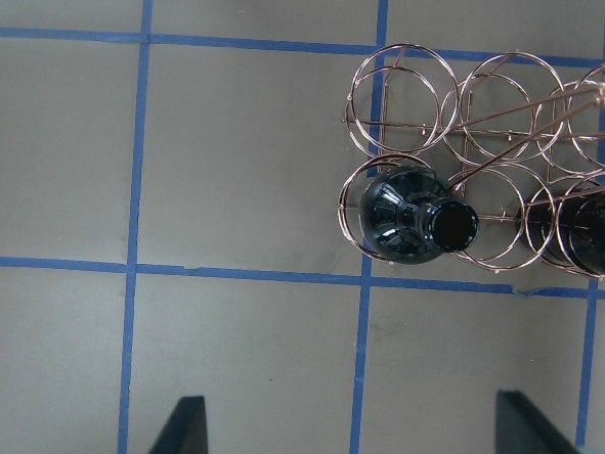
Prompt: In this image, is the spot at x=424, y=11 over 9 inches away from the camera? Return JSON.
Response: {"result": true}

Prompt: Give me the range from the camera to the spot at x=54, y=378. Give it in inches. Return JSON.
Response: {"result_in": 20}

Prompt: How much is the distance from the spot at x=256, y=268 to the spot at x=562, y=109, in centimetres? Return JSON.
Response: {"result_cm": 36}

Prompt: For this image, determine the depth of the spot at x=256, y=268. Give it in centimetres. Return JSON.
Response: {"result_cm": 49}

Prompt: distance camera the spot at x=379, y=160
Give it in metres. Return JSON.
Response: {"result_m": 0.46}

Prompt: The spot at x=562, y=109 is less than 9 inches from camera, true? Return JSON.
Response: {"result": false}

